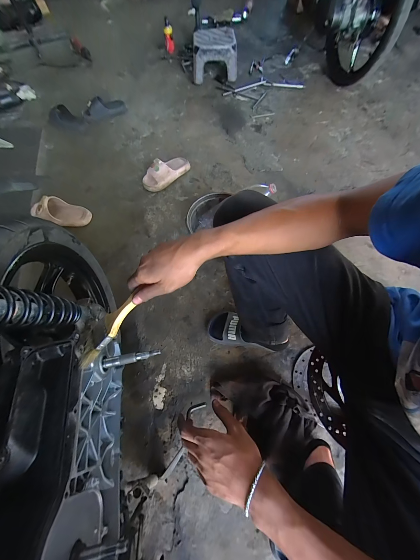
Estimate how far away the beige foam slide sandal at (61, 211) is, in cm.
88.0
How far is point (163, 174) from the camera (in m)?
0.919
